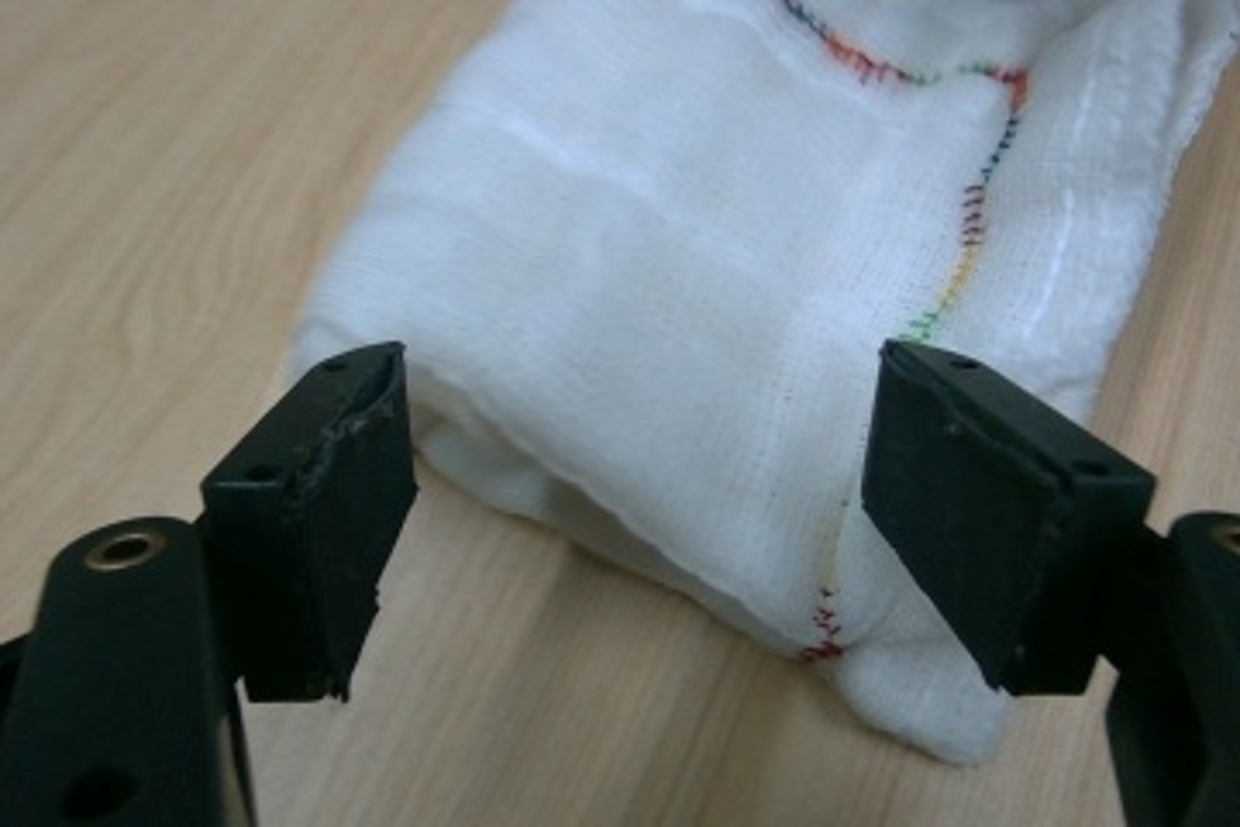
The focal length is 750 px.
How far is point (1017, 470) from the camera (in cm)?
7.0
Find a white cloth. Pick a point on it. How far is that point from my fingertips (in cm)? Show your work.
Where the fingertips would meet: at (660, 456), depth ≈ 11.2 cm
White cloth: at (711, 191), depth ≈ 12.7 cm
Ahead = object depth − fingertip depth = 12.7 − 11.2 = 1.5 cm
Right of the fingertips ≈ 1.0 cm
Down from the fingertips ≈ -4.4 cm
Straight-line distance = √(ahead² + right² + down²) = √(1.5² + 1.0² + (-4.4)²) = 4.8 cm
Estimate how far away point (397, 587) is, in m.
0.13
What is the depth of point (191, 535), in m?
0.07
